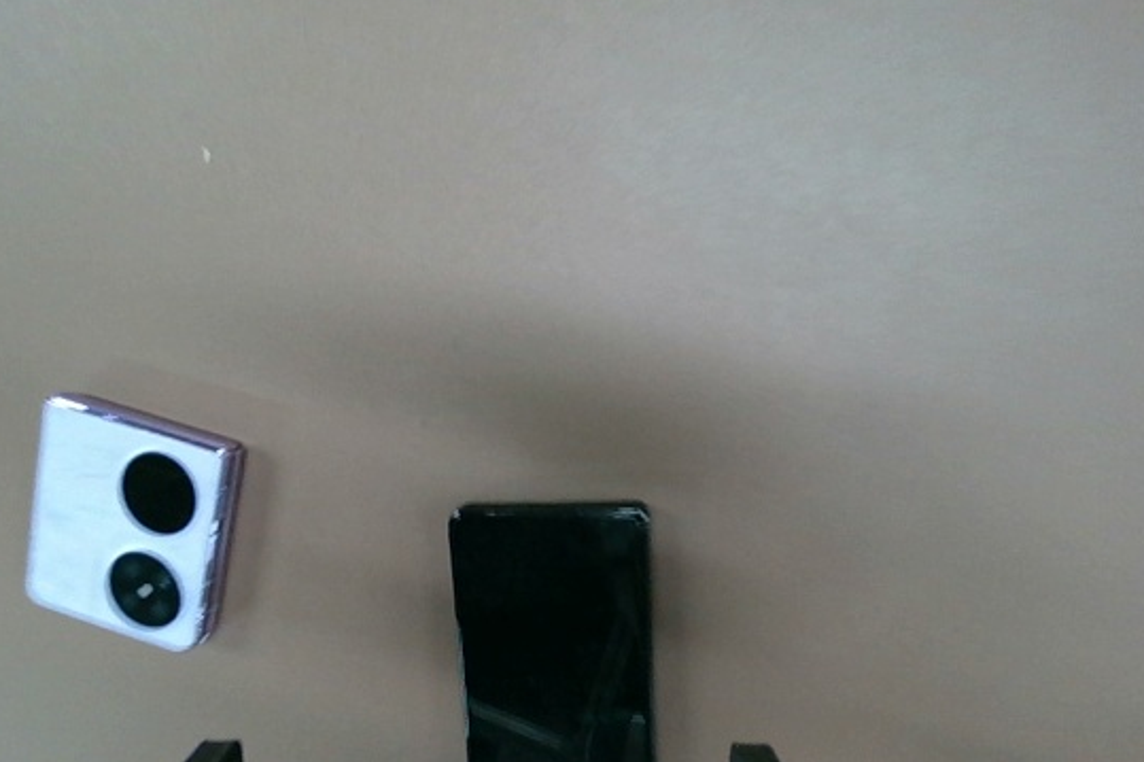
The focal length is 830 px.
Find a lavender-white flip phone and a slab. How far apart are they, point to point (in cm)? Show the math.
Lavender-white flip phone: at (132, 525), depth ≈ 30.8 cm
Slab: at (557, 697), depth ≈ 29.8 cm
Difference in the image plane ≈ 17.1 cm
Depth difference = 30.8 - 29.8 = 1.0 cm
Straight-line distance = sqrt(difference in the image plane^2 + depth difference^2) = sqrt(17.1^2 + 1.0^2) = 17.1 cm
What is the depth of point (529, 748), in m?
0.30
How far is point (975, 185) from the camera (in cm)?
24.8
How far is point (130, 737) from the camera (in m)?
0.35
